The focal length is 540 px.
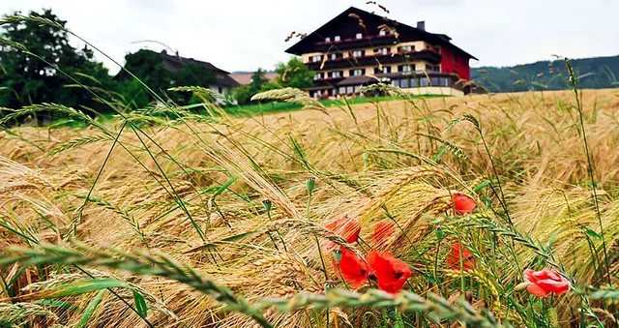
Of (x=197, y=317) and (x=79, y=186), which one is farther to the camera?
(x=79, y=186)

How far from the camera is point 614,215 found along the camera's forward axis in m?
1.44

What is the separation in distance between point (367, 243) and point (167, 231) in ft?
1.63

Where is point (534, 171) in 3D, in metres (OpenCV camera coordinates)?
(1.06, 0.04, 2.57)

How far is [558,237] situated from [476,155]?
4.63ft

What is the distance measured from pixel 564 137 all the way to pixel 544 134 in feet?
0.36

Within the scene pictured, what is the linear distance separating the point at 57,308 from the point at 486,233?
94 centimetres

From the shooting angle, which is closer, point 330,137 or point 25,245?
point 25,245

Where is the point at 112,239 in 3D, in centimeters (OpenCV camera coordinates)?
(-45, 17, 123)

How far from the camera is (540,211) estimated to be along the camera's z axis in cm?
136

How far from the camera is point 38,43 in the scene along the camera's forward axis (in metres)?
21.0

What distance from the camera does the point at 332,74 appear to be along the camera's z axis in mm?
35812

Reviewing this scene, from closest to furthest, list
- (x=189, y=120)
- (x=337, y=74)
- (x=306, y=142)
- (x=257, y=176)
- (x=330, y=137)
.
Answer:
(x=257, y=176) < (x=189, y=120) < (x=330, y=137) < (x=306, y=142) < (x=337, y=74)

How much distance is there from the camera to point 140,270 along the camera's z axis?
31cm

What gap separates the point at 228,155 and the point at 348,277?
1.15 feet

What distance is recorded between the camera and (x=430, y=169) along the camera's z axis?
0.98 metres

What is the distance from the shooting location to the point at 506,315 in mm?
840

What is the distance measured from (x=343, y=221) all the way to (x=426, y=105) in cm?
209

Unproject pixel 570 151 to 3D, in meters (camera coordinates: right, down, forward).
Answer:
(1.21, -0.06, 2.53)

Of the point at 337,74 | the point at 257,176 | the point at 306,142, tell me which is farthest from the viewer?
the point at 337,74

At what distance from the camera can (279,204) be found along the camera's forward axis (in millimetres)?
839

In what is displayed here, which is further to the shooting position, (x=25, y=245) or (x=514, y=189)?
(x=514, y=189)

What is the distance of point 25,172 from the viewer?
123cm
